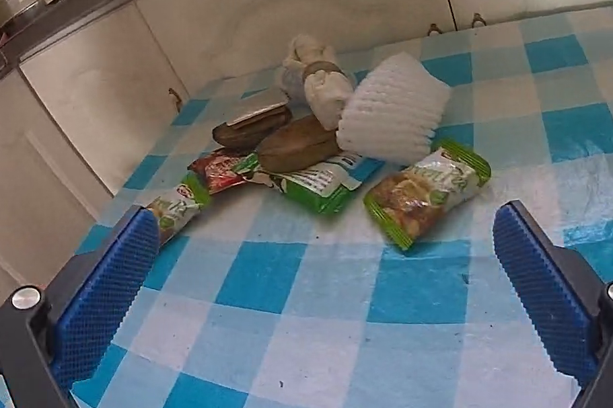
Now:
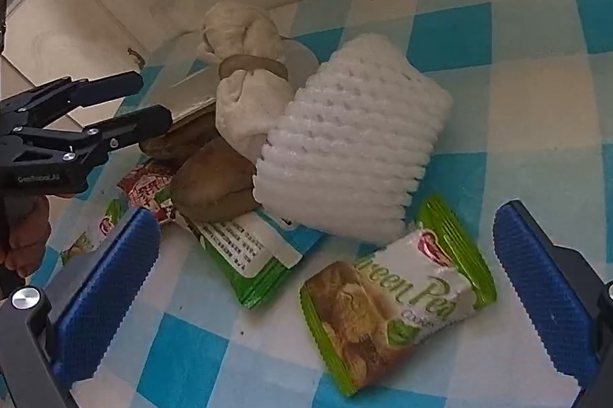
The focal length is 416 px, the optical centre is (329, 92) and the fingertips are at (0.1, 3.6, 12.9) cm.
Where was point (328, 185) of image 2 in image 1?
[384, 130]
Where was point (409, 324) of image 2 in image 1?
[443, 190]
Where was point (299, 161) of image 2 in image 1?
[366, 116]
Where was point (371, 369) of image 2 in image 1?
[421, 224]
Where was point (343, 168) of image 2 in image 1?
[392, 120]
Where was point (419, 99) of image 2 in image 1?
[435, 86]
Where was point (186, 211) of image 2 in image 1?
[272, 164]
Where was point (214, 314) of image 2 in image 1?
[291, 232]
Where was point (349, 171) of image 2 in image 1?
[396, 122]
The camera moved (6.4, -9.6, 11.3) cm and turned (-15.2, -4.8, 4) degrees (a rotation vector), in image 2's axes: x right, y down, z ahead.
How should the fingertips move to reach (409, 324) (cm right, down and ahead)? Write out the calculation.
In image 1: (443, 190)
Lens distortion: too large to triangulate
Depth ≈ 13.5 cm
Right of the camera ≈ 3.0 cm
Down from the camera ≈ 8.6 cm
From the fingertips = (right, down, depth) - fingertips = (3.0, 8.6, 13.5) - (0.1, 3.6, 12.9) = (2.9, 5.0, 0.6) cm
Would the fingertips close on that exact spot? no
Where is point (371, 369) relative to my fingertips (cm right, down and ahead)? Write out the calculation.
In image 1: (421, 224)
Lens distortion: too large to triangulate
Depth ≈ 13.4 cm
Right of the camera ≈ 1.6 cm
Down from the camera ≈ 10.7 cm
From the fingertips = (right, down, depth) - fingertips = (1.6, 10.7, 13.4) - (0.1, 3.6, 12.9) = (1.5, 7.1, 0.5) cm
Would the fingertips close on that exact spot? no
